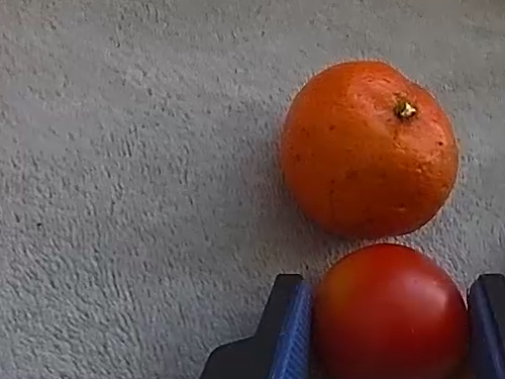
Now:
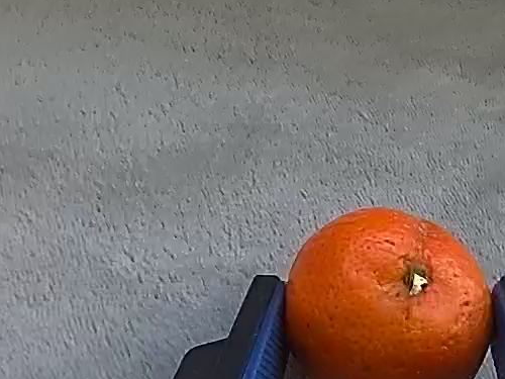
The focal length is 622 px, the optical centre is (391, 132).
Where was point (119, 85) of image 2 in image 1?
out of view
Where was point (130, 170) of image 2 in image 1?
[154, 1]
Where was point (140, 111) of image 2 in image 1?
out of view
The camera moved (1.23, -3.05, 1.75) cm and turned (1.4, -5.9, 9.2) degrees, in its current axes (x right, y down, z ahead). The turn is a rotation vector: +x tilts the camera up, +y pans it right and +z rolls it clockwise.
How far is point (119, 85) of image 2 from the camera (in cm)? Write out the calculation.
In image 1: out of view, so can't triangulate
Depth: about 15.3 cm
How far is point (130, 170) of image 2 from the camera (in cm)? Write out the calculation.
In image 1: (154, 1)
Lens distortion: too large to triangulate
Depth: about 14.0 cm
